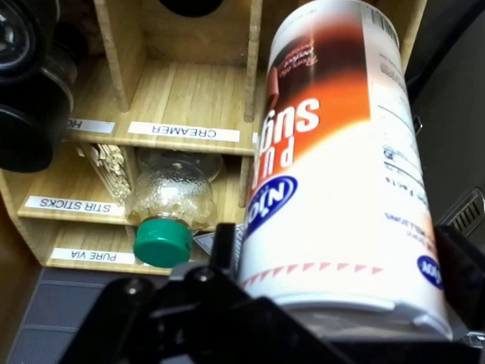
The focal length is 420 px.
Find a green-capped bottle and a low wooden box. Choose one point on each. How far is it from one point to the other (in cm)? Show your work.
Green-capped bottle: at (163, 242), depth ≈ 28.6 cm
Low wooden box: at (122, 135), depth ≈ 31.4 cm
Difference across the image ≈ 8.6 cm
Depth difference = 31.4 - 28.6 = 2.8 cm
Straight-line distance = √(difference across the image² + depth difference²) = √(8.6² + 2.8²) = 9.0 cm
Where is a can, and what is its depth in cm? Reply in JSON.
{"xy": [333, 149], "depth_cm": 16.1}
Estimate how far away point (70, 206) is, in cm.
36.1
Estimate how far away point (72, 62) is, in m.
0.306
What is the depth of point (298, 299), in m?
0.122
